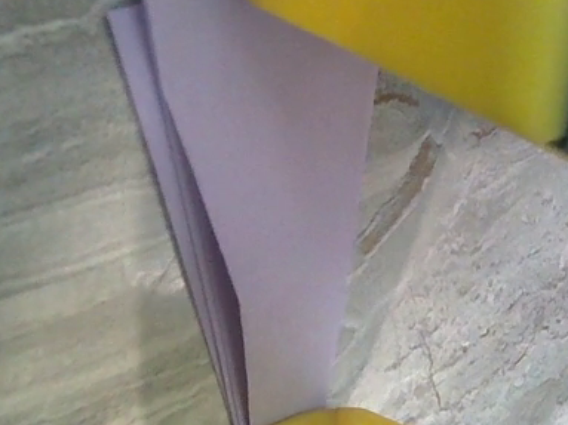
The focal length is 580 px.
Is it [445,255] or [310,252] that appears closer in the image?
[310,252]

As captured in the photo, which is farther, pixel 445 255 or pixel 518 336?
pixel 518 336

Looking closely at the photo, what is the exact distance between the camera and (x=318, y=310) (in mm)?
86

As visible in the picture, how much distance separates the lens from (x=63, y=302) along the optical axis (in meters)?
0.063

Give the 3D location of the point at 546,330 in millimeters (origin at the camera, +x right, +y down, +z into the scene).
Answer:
(67, 30, 143)

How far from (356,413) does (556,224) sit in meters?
0.079

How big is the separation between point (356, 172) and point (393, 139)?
0.035 ft

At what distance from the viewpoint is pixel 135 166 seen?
0.066 m

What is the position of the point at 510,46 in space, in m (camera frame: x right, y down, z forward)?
(0.017, -0.012, 0.043)

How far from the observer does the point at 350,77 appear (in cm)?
8.1

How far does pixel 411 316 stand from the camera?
10.4 centimetres

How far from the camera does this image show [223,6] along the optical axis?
0.220 ft

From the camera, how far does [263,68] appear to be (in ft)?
0.235

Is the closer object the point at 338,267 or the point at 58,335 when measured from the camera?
the point at 58,335

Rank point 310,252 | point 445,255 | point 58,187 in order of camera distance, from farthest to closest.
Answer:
point 445,255 → point 310,252 → point 58,187

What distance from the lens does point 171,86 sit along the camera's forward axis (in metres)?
0.066

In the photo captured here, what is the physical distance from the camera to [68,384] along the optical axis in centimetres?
6.5

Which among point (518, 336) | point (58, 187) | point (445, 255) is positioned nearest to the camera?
point (58, 187)

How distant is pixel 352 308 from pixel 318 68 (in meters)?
0.039

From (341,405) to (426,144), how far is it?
1.82 inches

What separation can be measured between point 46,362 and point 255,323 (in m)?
0.027

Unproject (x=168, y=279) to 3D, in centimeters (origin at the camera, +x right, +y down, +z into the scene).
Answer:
(-1.4, 0.8, 7.1)

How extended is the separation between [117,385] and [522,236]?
9.3 centimetres
